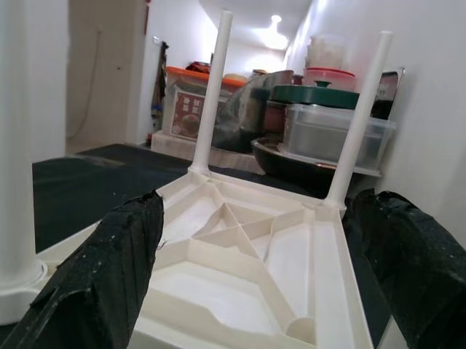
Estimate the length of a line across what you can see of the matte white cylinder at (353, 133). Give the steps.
Actual span ≈ 36.4 cm
Edges: (333, 206), (382, 31)
Span in pixels = sqrt((382 - 333)^2 + (206 - 31)^2) = 182 px
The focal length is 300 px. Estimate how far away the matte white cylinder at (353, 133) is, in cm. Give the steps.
Depth = focal length * actual span / span in pixels = 300 * 36.4 / 182 = 60.0 cm
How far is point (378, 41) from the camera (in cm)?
58.5
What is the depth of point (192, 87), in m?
1.183
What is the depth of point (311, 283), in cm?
36.6
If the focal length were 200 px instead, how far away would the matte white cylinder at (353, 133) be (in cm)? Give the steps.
Depth = focal length * actual span / span in pixels = 200 * 36.4 / 182 = 40.0 cm
